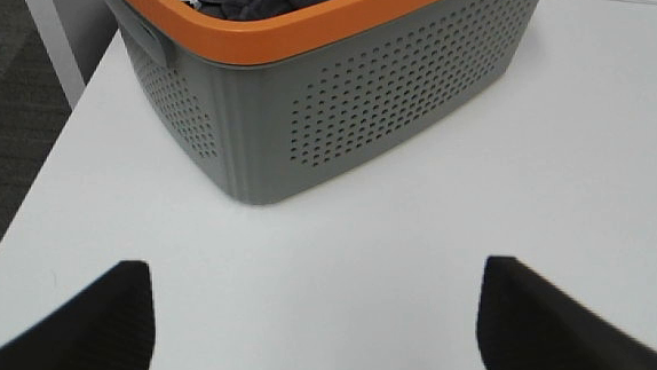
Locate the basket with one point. x=258, y=124
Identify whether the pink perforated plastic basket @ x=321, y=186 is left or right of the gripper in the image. Not in view
